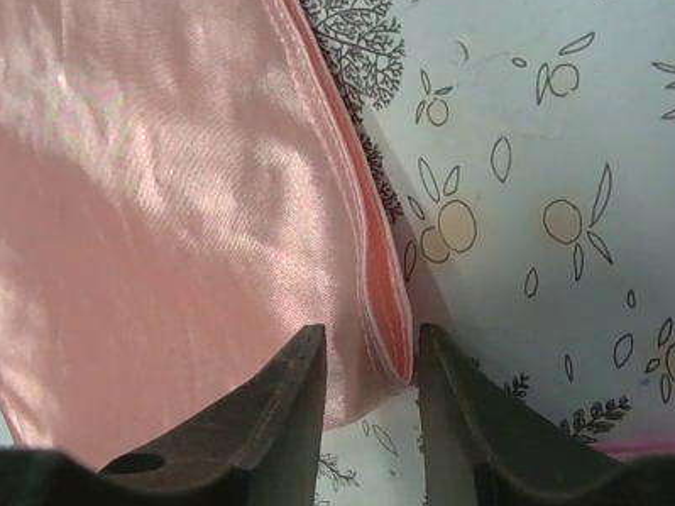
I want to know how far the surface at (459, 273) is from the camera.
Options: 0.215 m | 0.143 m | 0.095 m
0.143 m
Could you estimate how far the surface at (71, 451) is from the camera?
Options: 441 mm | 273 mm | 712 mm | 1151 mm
273 mm
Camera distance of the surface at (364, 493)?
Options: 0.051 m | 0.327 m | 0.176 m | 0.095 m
0.176 m
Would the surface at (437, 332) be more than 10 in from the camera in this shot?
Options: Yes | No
No
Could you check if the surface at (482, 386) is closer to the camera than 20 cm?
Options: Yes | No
Yes
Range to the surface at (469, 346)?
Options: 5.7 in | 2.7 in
5.7 in
